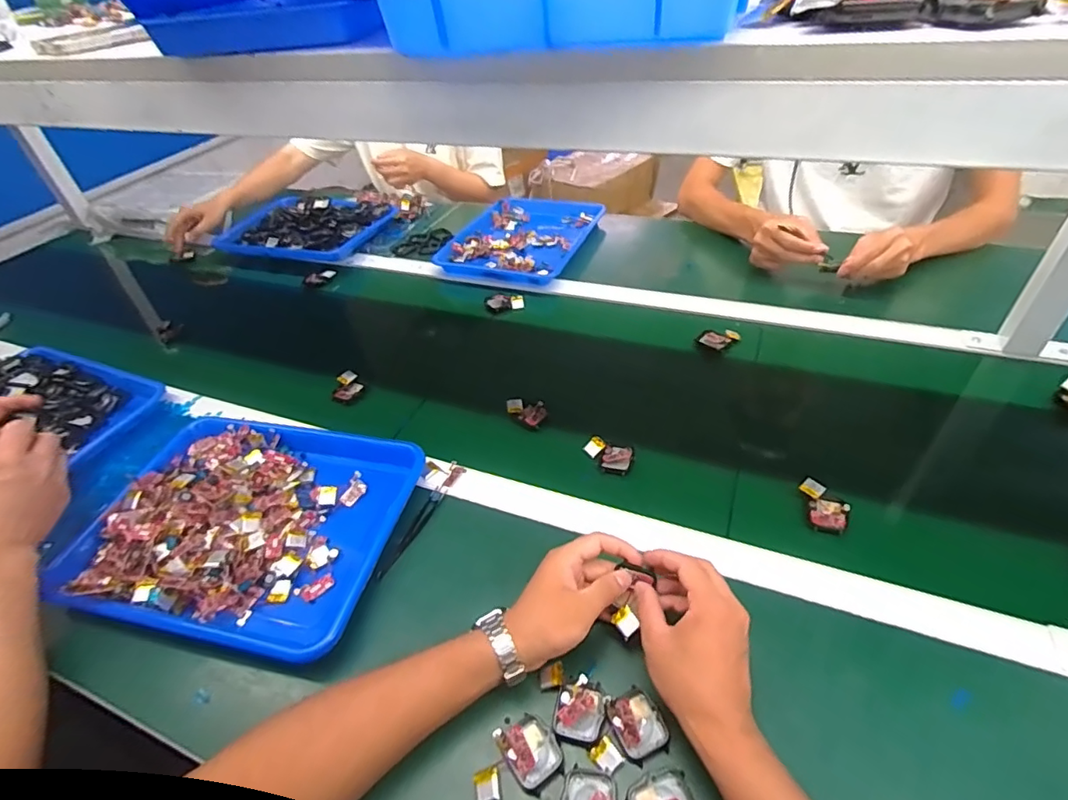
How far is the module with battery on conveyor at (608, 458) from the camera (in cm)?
62.2
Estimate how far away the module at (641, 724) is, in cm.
41.1
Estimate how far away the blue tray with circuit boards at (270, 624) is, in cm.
57.9
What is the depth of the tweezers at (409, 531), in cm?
57.1
